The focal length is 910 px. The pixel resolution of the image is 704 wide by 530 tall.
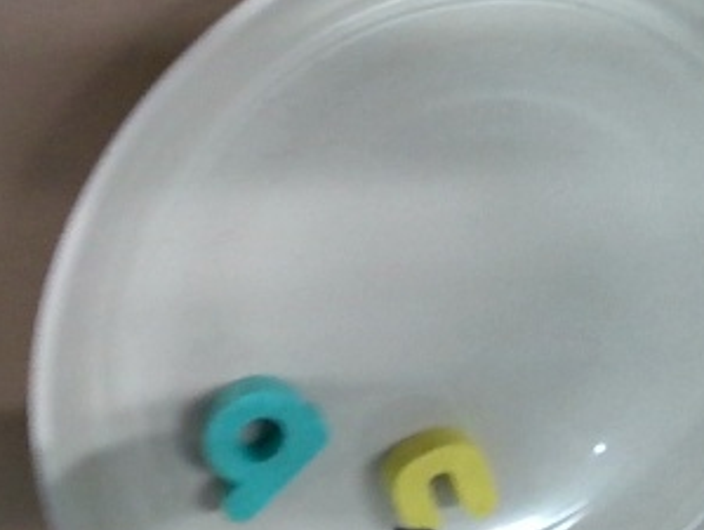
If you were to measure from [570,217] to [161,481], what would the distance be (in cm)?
10.7

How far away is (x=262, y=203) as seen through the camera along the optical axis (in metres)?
0.187

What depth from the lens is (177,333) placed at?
19.0cm

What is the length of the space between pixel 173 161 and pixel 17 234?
3.8 centimetres

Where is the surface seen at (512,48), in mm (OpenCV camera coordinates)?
(32, -44, 190)

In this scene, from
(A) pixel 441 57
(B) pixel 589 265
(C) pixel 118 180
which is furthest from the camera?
(B) pixel 589 265

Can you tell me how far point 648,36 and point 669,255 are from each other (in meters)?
0.052

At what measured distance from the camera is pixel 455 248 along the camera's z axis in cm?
20.5

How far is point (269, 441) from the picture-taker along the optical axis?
0.674 ft

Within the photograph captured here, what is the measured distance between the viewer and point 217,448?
198 mm

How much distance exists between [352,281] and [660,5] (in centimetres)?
8.4

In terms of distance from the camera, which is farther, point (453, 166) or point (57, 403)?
point (453, 166)

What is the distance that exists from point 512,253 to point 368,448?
0.055m

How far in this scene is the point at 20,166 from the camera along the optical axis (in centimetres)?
17.7

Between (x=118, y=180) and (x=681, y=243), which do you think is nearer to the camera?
(x=118, y=180)

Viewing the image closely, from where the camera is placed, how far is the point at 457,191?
0.200 meters

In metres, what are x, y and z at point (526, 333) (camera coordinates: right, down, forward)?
(0.039, 0.015, 0.217)

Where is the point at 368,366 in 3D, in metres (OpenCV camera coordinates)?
(0.003, 0.023, 0.209)

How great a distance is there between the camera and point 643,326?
22.4cm

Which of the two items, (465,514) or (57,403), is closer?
(57,403)

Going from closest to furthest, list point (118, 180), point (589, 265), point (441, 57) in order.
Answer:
1. point (118, 180)
2. point (441, 57)
3. point (589, 265)

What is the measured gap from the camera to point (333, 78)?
18.1 cm
